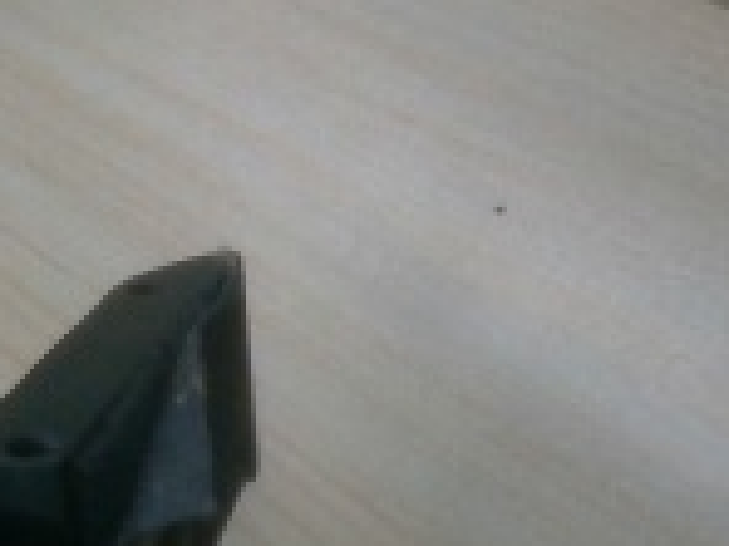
Between the spot at pixel (165,489) and the spot at pixel (701,361), the one more in the foreground is the spot at pixel (165,489).
Looking through the camera, the spot at pixel (22,115) is about 163 mm away.
The distance of the spot at pixel (165,489) from the spot at pixel (701,361) is about 66 mm.
